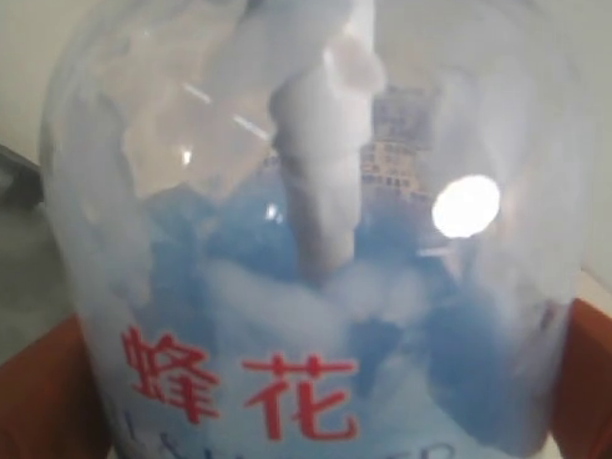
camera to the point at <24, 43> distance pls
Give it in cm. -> 32.2
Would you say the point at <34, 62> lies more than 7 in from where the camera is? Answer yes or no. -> Yes
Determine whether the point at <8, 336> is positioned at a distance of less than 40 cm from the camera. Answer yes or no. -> Yes
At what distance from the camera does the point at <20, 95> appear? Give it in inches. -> 11.8
